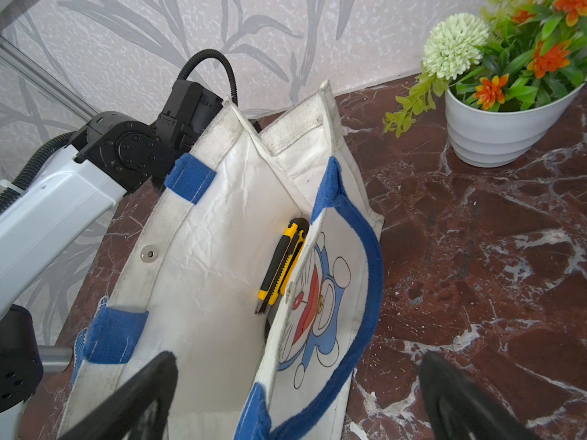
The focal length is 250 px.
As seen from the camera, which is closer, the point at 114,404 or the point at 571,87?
the point at 114,404

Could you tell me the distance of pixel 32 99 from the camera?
639 mm

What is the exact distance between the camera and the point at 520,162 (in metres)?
0.341

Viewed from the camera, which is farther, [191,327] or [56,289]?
[56,289]

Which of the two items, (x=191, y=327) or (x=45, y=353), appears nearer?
(x=191, y=327)

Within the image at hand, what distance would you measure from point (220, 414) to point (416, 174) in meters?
0.391

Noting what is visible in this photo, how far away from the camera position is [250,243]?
13.41 inches

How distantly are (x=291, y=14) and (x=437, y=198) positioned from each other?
1.336 ft

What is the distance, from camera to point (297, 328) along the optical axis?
24.3cm

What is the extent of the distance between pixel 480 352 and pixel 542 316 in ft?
0.243

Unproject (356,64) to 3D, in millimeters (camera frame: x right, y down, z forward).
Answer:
(134, -307, 523)

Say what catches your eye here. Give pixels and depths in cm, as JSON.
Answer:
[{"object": "white pouch", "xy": [199, 267], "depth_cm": 27.8}]

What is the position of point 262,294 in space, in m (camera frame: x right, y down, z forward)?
(-0.046, 0.102, 0.363)

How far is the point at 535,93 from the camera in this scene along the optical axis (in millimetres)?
249

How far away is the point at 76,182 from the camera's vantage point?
9.35 inches

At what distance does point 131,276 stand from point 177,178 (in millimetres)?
92

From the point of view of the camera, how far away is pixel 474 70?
28.0cm

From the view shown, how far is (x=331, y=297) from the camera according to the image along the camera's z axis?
0.314 metres
